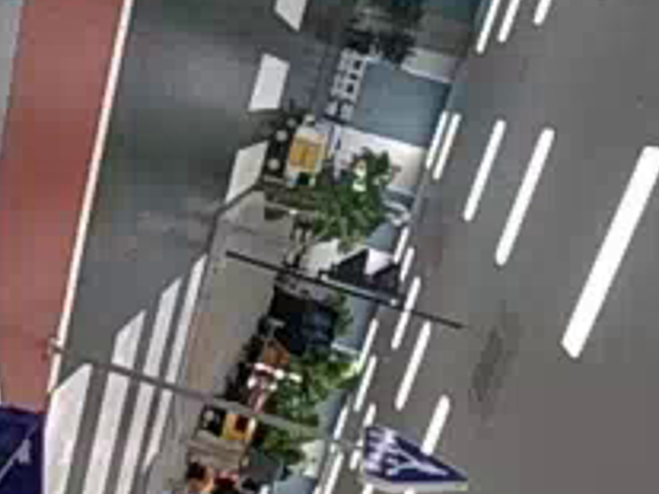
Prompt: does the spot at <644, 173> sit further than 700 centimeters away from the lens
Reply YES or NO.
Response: NO.

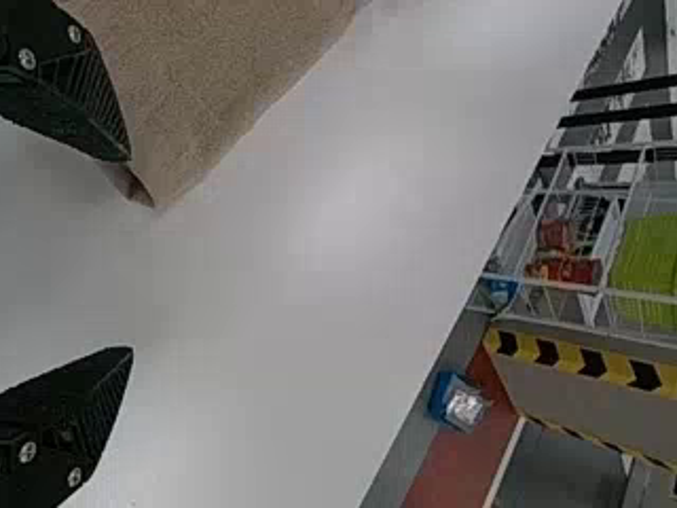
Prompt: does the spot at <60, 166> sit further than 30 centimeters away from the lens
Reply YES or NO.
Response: NO.

